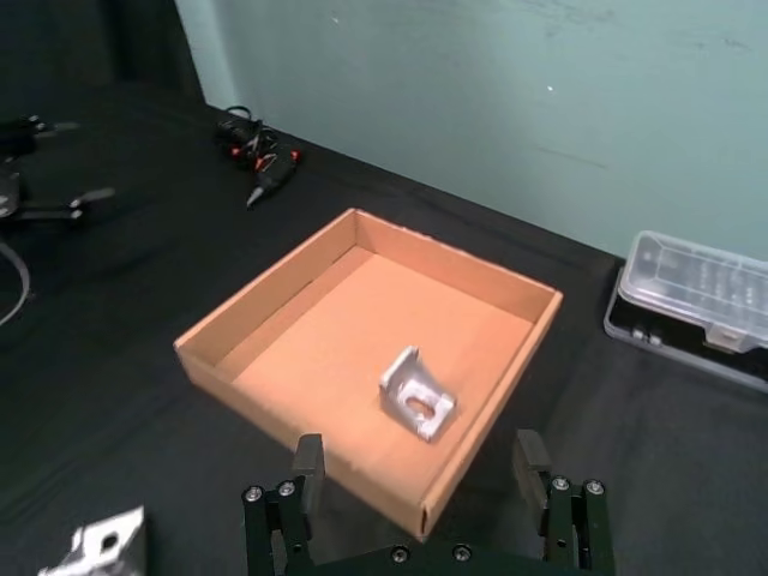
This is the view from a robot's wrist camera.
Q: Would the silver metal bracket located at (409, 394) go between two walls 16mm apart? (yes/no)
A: No
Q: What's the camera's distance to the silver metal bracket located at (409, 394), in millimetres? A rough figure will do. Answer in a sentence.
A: The depth is 319mm.
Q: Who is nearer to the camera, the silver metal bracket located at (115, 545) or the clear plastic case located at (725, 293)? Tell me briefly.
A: The silver metal bracket.
